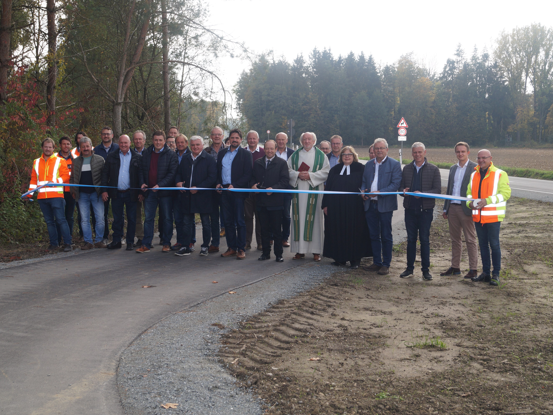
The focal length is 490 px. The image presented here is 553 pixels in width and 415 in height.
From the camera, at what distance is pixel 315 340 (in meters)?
4.96

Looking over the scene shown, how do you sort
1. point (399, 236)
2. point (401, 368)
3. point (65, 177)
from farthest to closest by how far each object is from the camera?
point (399, 236), point (65, 177), point (401, 368)

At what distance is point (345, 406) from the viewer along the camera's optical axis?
3.63m

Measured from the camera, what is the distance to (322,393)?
3.81m

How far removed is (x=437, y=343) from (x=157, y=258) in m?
5.51

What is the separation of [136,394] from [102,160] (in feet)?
22.4

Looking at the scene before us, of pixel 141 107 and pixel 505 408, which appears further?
pixel 141 107

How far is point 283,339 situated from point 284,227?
5.04m

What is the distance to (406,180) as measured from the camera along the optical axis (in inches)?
310

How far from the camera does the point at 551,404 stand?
11.9 ft

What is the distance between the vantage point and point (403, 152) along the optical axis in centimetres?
6717

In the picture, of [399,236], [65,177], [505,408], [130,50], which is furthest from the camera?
[130,50]

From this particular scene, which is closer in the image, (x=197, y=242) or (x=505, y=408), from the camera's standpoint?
(x=505, y=408)

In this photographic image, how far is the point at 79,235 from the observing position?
11064mm

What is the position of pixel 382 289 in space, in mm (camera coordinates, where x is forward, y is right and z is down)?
(7030, 1541, 1196)

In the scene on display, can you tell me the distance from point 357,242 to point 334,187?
1061 millimetres

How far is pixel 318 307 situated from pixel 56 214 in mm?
5793

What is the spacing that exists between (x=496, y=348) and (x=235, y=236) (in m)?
5.37

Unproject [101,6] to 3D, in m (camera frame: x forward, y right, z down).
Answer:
(15.39, -5.48, -6.31)

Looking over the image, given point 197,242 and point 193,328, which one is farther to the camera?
point 197,242

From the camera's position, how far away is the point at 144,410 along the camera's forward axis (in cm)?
358

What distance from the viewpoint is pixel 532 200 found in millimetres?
17213

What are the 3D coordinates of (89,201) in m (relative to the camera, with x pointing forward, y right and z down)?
(9.74, -3.70, -0.11)
